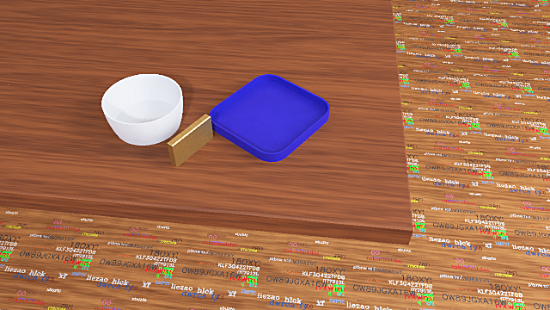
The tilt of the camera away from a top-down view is 44°.
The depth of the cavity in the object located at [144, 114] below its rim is 0.036 m.
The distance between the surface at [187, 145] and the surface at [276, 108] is 0.132 m.
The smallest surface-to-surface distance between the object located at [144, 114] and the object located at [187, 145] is 0.028 m.
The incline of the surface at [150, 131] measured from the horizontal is 83°.
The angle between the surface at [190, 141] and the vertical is 0°.
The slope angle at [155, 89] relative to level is 79°.
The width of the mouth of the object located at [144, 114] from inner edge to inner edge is 0.091 m.
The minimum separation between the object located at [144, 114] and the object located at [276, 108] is 0.032 m.
